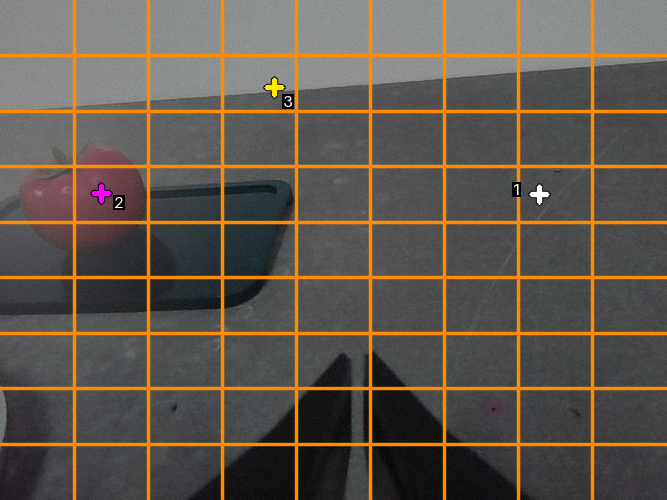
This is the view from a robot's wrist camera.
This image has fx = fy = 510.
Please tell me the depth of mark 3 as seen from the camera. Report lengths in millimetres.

695

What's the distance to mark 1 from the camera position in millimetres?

405

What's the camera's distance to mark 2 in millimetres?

363

